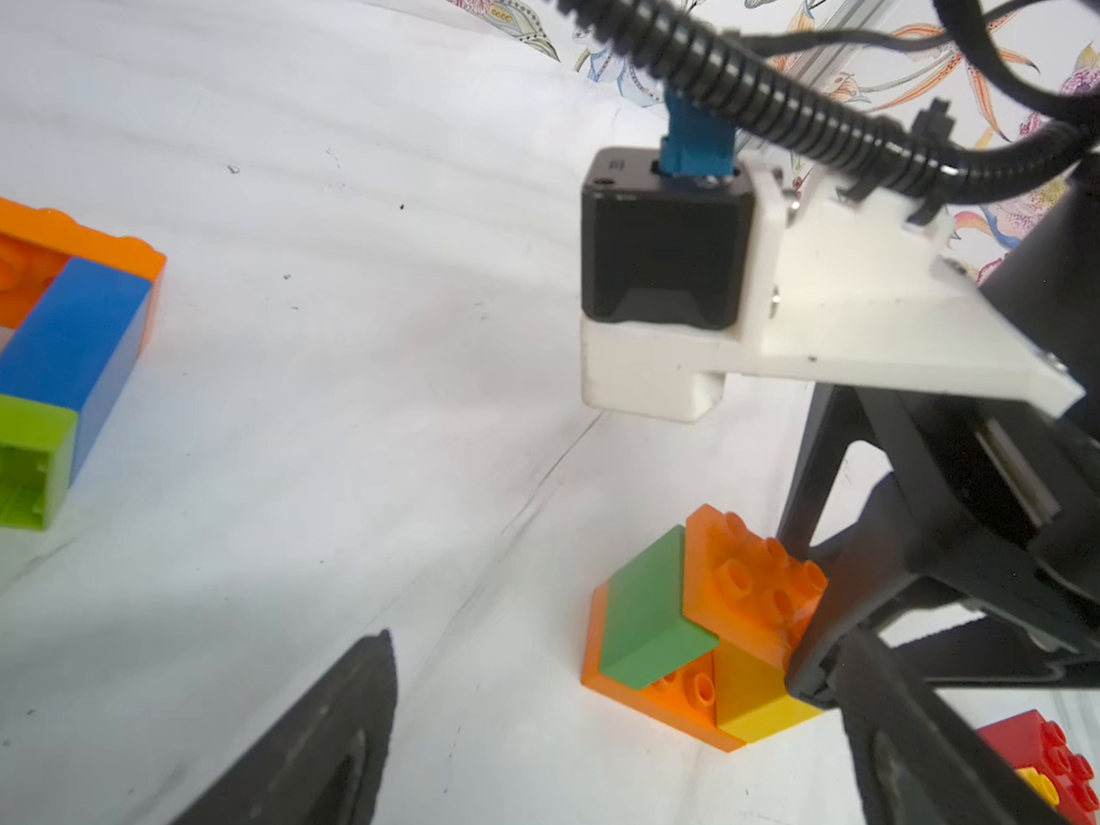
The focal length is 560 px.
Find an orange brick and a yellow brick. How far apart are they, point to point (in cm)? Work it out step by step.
Orange brick: pixel (753, 594), depth ≈ 15.0 cm
Yellow brick: pixel (758, 708), depth ≈ 16.8 cm
Gap in the image plane ≈ 4.0 cm
Depth gap = 16.8 - 15.0 = 1.8 cm
Distance = √(gap in the image plane² + depth gap²) = √(4.0² + 1.8²) = 4.4 cm
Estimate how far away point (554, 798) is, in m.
0.15
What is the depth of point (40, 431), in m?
0.11
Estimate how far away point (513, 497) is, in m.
0.20
